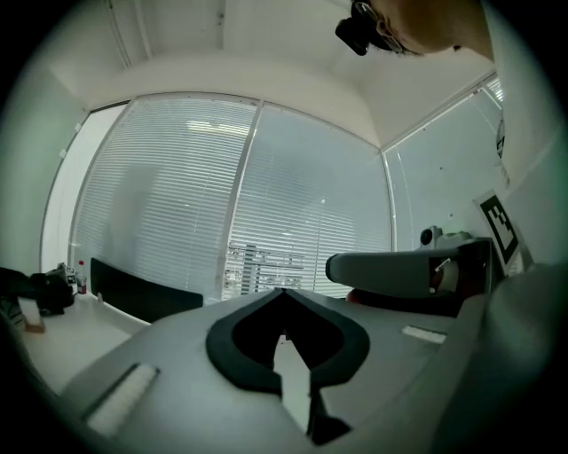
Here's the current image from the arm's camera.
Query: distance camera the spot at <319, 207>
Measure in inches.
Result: 31.0 inches
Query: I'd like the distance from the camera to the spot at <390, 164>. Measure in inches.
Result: 39.9 inches
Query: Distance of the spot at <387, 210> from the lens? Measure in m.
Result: 0.966 metres
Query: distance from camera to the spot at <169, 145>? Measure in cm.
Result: 59.7 centimetres
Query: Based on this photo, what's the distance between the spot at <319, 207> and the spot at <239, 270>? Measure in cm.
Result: 56.7 centimetres
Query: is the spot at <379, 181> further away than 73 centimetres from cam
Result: Yes
